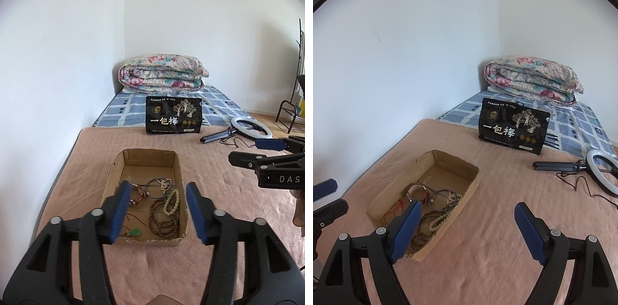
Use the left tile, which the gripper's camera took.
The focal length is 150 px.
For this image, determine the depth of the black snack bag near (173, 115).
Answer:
22.6 inches
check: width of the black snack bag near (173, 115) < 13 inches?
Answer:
Yep
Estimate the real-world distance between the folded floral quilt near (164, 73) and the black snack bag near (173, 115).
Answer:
26.4 inches
